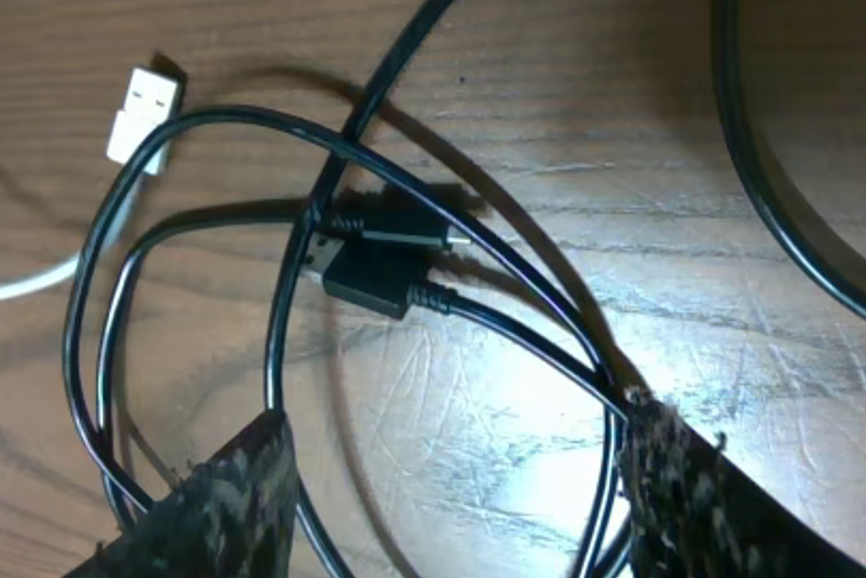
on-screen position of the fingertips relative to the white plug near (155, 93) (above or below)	below
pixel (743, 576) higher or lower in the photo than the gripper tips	lower
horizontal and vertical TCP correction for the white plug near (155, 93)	3.0 inches to the left / 1.2 inches up
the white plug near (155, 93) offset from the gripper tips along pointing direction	4.2 inches
